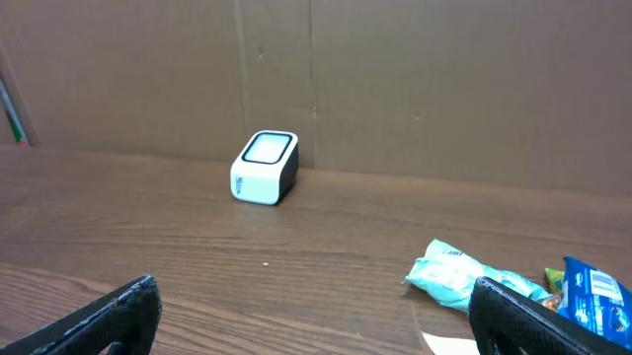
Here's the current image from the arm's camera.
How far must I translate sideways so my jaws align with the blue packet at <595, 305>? right by 20.9 centimetres
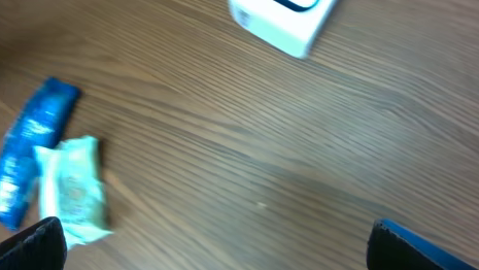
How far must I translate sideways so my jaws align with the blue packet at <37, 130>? left by 20.6 centimetres
